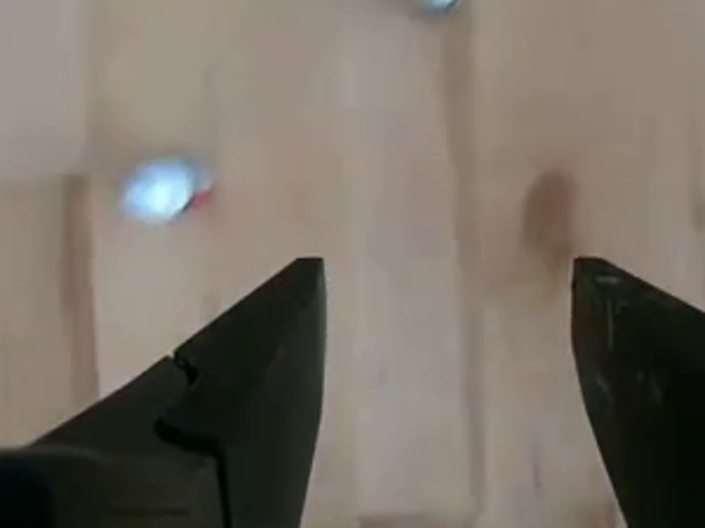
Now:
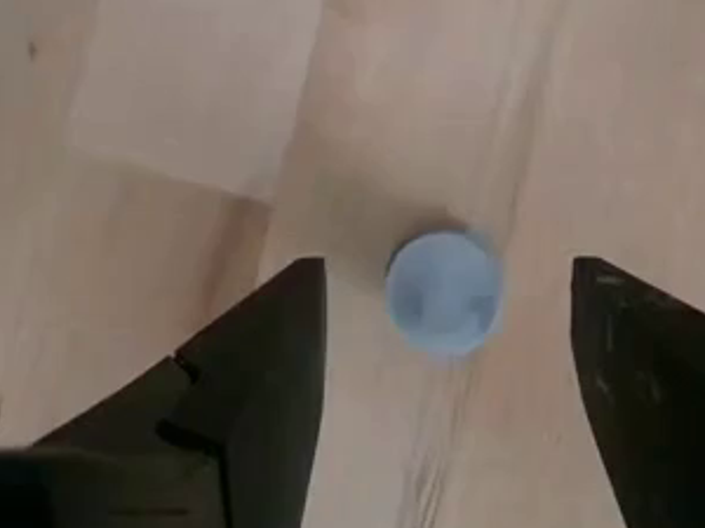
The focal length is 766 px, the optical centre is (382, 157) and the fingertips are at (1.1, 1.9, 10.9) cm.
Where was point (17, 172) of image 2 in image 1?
out of view
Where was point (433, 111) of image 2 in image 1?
[159, 98]
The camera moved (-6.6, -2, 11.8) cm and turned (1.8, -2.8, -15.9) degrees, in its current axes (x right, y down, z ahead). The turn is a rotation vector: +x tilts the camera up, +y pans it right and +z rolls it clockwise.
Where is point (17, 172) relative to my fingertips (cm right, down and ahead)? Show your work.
Match in image 1: out of view, so can't triangulate
Estimated depth ≈ 15.1 cm
Right of the camera = (x - centre x) × depth / focal length = (17 - 382) × 15.1 / 766 = -7.2 cm
Down from the camera = (y - centre y) × depth / focal length = (172 - 157) × 15.1 / 766 = 0.3 cm
Offset = (right, down, depth) - fingertips = (-7.2, 0.3, 15.1) - (1.1, 1.9, 10.9) = (-8.3, -1.6, 4.2) cm
Would the fingertips close on that exact spot? no
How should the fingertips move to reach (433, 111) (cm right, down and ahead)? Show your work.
Match in image 1: (159, 98)
Lens distortion: small
With the camera's turn undone = (159, 98) rotated by (-1.8, 2.8, 15.9) degrees = (220, 70)
Shift in x = 220 - 433 = -213 px
Pixels from centre = 220 - 382 = -162 px
Depth = (focal length × move right - pixels from centre × move ahead) / shift = (766 × (-6.6) - (-162) × 11.8) / (-213) = (-5055.6 - (-1911.6)) / (-213) = -3144 / (-213) = 14.8 cm
Right of the camera = (x - centre x) × depth / focal length = (433 - 382) × 14.8 / 766 = 1.0 cm
Down from the camera = (y - centre y) × depth / focal length = (111 - 157) × 14.8 / 766 = -0.9 cm
Offset = (right, down, depth) - fingertips = (1.0, -0.9, 14.8) - (1.1, 1.9, 10.9) = (-0.1, -2.8, 3.9) cm
Would the fingertips close on that exact spot? no
